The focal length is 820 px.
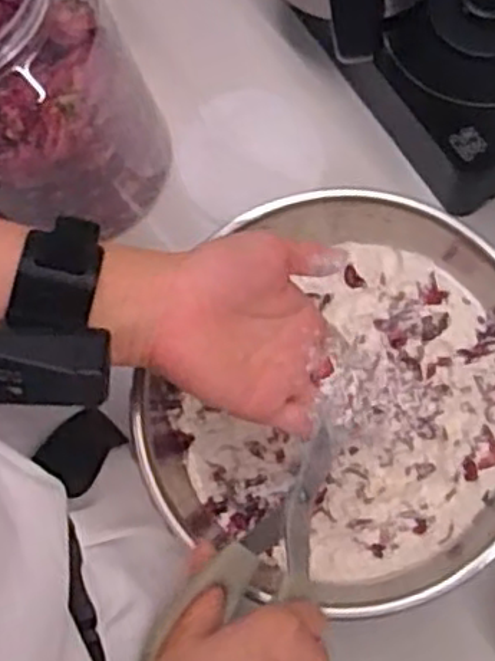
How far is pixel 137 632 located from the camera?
0.412 m

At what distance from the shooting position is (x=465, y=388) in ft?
1.807

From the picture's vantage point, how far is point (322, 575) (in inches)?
20.99

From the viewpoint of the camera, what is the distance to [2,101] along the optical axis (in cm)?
49.7

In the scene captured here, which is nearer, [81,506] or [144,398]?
[81,506]

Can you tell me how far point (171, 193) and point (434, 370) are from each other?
0.246 meters

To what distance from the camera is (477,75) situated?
24.45 inches

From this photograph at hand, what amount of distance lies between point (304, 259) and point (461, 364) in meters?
0.165

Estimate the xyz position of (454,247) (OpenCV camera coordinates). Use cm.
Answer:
(15.0, -6.0, 57.2)

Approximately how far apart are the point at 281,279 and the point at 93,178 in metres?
0.184

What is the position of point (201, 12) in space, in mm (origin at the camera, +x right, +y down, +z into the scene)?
(-36, -264, 673)

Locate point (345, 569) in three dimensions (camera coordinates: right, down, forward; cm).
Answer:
(6.5, 15.2, 53.3)

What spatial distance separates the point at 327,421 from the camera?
46.2 centimetres

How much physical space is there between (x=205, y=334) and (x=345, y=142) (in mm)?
277

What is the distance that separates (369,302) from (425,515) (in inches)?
5.86

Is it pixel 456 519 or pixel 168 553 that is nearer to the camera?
pixel 168 553

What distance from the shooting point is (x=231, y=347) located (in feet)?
1.398

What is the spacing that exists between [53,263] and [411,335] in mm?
265

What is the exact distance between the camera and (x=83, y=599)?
40.3cm

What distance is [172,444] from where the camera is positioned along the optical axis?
1.824 feet
